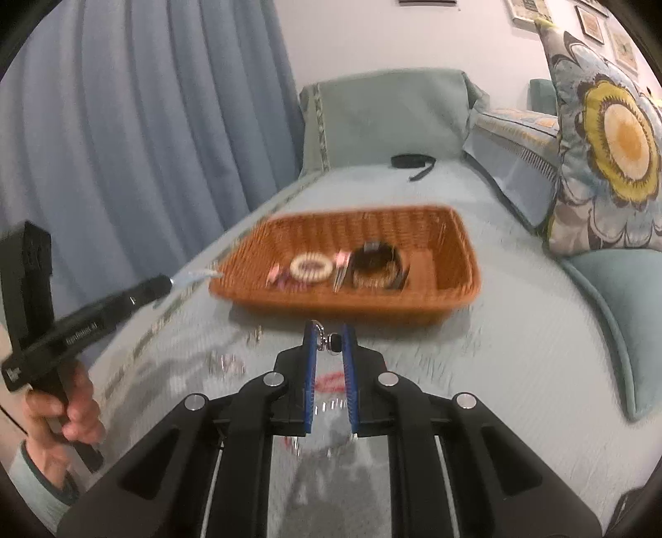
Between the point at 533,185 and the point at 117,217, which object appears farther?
the point at 117,217

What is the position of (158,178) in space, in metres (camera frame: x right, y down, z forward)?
(-0.462, -0.244, 0.546)

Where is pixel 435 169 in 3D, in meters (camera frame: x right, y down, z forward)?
(0.362, -0.341, 0.776)

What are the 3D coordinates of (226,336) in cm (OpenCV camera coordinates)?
(-12.4, 8.2, 28.5)

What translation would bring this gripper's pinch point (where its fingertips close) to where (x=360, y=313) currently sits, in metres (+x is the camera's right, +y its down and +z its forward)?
(0.028, 0.006, 0.109)

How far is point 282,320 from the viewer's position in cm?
29.2

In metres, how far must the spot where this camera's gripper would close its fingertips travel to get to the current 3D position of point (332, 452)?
0.10

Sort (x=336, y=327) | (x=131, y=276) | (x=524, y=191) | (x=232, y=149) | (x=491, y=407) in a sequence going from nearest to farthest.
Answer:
(x=491, y=407) → (x=336, y=327) → (x=524, y=191) → (x=131, y=276) → (x=232, y=149)

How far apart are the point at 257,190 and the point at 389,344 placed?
0.81 metres

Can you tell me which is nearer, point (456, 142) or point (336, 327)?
point (336, 327)

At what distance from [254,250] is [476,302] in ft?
0.97

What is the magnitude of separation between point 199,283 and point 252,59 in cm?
97.8

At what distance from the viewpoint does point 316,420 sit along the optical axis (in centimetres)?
18.1

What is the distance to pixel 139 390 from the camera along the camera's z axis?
0.22 meters

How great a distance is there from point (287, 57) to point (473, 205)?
1221mm

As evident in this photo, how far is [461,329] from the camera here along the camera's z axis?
22.6cm

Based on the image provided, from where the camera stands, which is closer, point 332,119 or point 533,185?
point 533,185

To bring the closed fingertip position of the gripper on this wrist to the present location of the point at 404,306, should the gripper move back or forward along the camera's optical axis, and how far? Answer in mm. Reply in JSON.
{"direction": "forward", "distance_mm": 62}

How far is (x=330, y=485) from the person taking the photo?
13.2 cm

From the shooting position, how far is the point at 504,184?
0.49m

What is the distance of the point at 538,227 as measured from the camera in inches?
13.51

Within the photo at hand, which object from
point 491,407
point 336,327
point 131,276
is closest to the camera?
point 491,407

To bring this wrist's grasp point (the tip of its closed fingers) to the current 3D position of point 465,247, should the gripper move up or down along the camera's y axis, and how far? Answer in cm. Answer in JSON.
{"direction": "up", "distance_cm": 5.8}

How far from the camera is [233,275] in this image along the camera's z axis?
305mm

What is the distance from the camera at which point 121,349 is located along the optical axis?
300 millimetres

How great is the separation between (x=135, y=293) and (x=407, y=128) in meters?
1.10

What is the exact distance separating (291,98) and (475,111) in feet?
2.90
